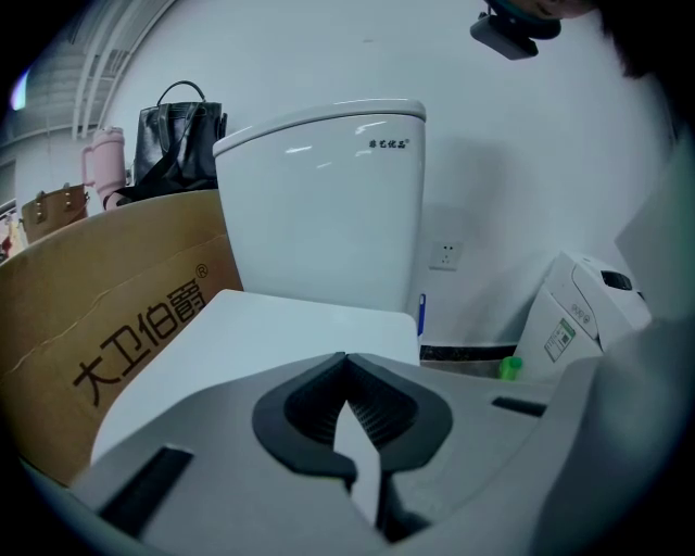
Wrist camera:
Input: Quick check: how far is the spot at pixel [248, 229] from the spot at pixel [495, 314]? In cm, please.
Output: 76.1
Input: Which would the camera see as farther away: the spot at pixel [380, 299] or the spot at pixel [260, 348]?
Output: spot at pixel [380, 299]
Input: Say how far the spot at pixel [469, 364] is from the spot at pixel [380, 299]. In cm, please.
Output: 66.8
